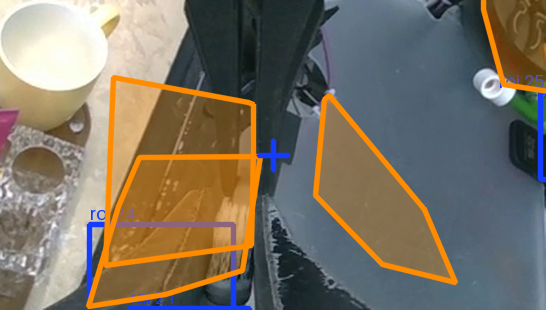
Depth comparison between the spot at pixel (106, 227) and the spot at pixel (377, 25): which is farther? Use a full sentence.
Of the two, the spot at pixel (106, 227) and the spot at pixel (377, 25), the farther is the spot at pixel (377, 25).
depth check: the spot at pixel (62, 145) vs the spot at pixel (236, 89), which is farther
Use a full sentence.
Between the spot at pixel (62, 145) and the spot at pixel (236, 89), the one lying at greater depth is the spot at pixel (62, 145).
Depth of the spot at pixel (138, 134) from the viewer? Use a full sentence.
The spot at pixel (138, 134) is at a depth of 59.1 cm.
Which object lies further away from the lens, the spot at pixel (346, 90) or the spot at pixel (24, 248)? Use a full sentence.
Of the spot at pixel (346, 90) and the spot at pixel (24, 248), the one farther from the camera is the spot at pixel (346, 90).
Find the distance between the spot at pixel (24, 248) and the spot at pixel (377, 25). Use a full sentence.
Going straight from the spot at pixel (24, 248) to the spot at pixel (377, 25) covers 58.0 cm.
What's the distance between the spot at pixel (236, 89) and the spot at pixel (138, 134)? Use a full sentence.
The distance from the spot at pixel (236, 89) to the spot at pixel (138, 134) is 43.6 cm.
